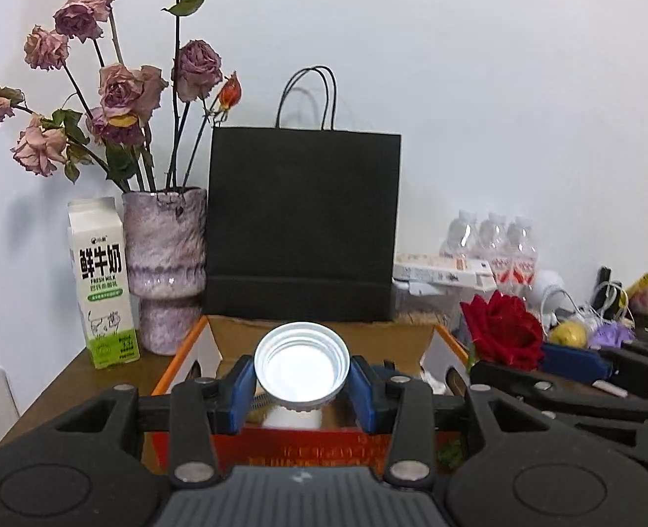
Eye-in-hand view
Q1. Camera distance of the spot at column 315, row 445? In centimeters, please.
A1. About 27.5 cm

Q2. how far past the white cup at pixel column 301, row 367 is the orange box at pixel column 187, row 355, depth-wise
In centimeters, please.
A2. About 24.6 cm

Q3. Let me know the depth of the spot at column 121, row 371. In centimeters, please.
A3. About 44.0 cm

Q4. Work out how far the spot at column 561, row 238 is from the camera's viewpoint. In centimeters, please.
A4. About 64.4 cm

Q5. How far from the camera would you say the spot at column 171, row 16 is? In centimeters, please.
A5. About 48.2 cm

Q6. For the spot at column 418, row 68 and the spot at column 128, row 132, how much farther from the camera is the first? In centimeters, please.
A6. About 19.4 cm

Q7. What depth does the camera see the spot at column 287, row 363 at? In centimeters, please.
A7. About 13.8 cm

